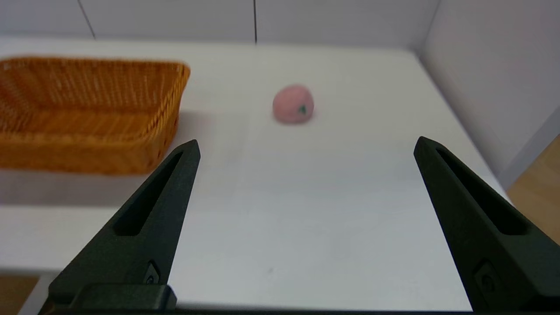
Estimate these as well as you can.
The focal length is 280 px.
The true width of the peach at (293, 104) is 6 cm.
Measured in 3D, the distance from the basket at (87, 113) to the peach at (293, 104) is 32 cm.
